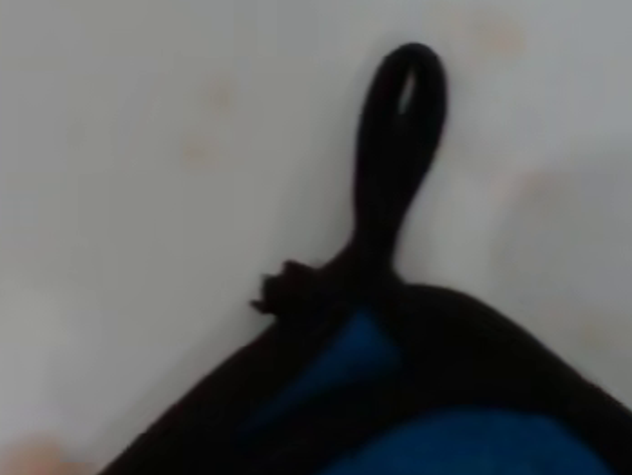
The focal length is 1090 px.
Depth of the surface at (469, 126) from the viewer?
20.1 centimeters
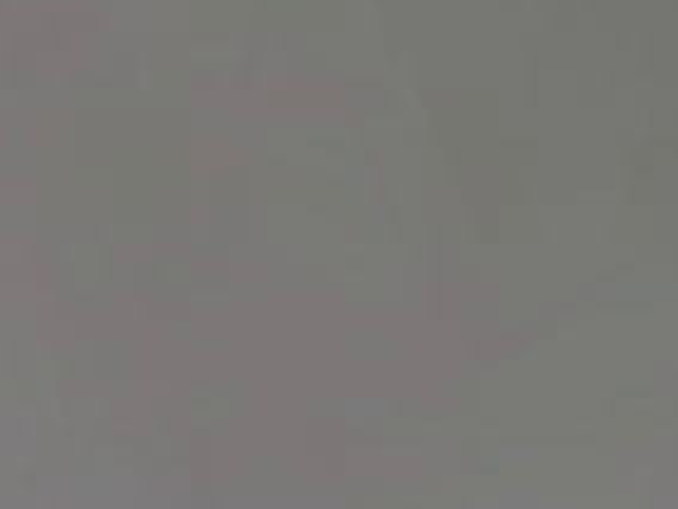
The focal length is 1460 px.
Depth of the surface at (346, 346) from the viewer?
48.3 centimeters
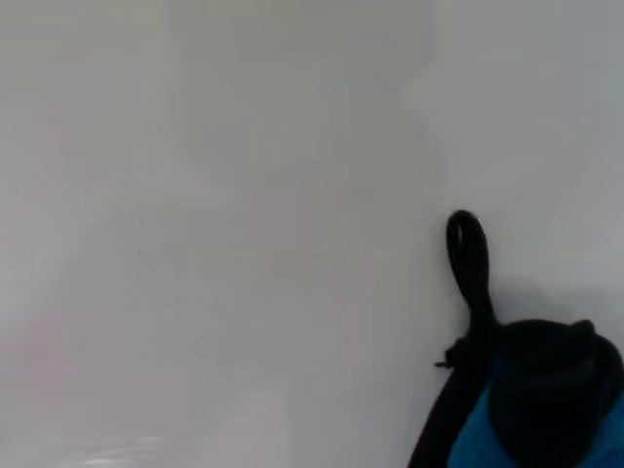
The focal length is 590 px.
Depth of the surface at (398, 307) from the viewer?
21.9 centimeters
